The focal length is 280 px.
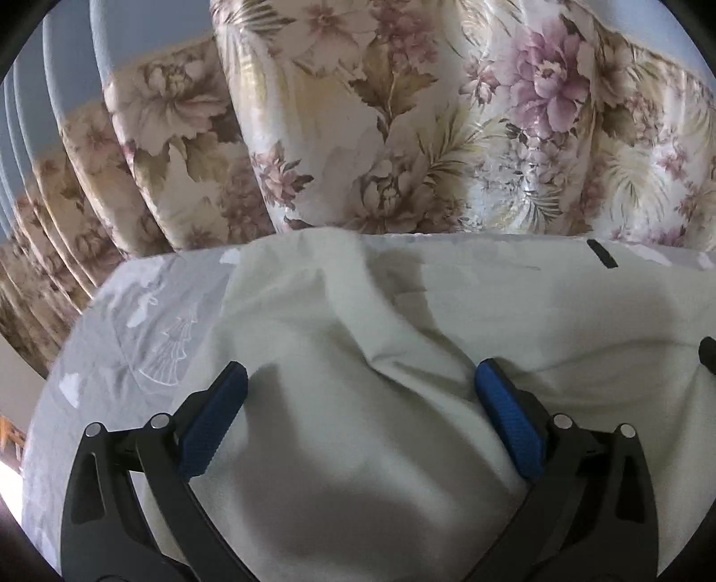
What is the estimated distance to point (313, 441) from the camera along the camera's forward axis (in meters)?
0.094

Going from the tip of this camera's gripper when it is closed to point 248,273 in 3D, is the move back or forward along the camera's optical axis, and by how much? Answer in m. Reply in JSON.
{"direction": "forward", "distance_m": 0.028}

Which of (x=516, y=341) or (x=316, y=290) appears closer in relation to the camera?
(x=516, y=341)

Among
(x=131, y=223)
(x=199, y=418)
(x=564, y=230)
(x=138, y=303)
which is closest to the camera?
(x=199, y=418)

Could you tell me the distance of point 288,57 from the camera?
146 millimetres

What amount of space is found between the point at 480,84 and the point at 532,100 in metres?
0.061

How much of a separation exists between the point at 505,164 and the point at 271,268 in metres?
0.262

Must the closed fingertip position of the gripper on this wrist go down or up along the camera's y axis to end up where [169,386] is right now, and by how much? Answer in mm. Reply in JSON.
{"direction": "down", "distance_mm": 37}

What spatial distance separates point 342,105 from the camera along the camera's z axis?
0.194 metres

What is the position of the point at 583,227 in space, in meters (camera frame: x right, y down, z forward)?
(0.350, -0.094, 0.315)

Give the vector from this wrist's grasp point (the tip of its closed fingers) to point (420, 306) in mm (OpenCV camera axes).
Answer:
(32, -25, 6)

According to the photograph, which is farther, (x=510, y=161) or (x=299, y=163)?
(x=510, y=161)

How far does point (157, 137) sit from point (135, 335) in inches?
8.55

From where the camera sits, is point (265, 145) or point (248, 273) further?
point (265, 145)

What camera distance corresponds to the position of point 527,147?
0.211m

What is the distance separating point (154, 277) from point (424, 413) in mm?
323

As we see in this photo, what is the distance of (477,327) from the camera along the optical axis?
123 millimetres

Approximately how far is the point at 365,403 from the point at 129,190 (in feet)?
1.404

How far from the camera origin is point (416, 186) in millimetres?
308

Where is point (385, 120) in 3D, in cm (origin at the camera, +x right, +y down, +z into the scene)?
(2.6, -15.9, 22.9)

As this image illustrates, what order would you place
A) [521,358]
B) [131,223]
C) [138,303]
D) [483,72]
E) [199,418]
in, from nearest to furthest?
[199,418], [521,358], [483,72], [138,303], [131,223]

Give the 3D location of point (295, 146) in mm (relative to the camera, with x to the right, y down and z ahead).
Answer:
(-50, -114, 199)

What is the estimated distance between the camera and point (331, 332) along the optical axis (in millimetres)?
129

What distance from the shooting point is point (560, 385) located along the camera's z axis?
0.310 feet

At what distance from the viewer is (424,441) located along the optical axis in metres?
0.089

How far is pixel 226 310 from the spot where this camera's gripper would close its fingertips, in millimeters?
80

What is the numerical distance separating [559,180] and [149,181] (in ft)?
1.487
